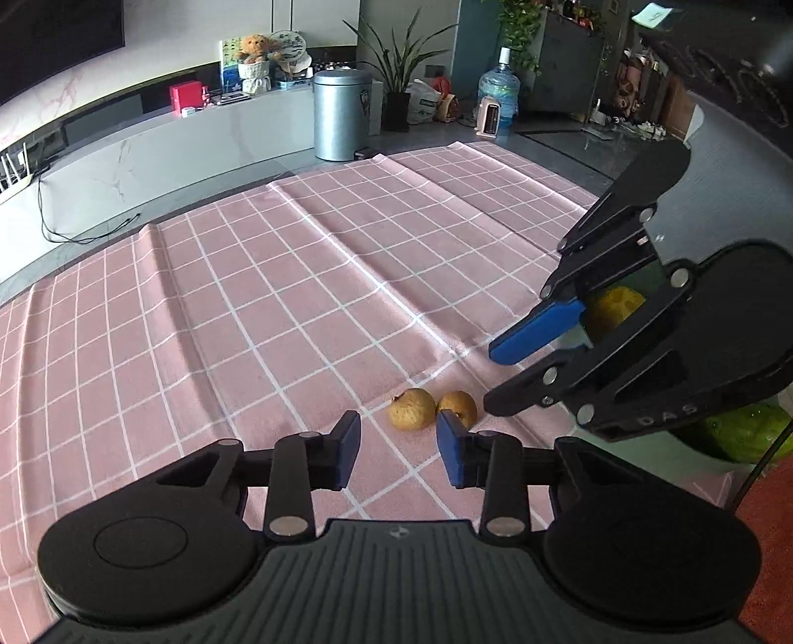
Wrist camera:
deeper object, the yellow fruit at (411, 410) vs the potted plant at (395, 63) - the potted plant
the yellow fruit at (411, 410) width estimate - 2.8 centimeters
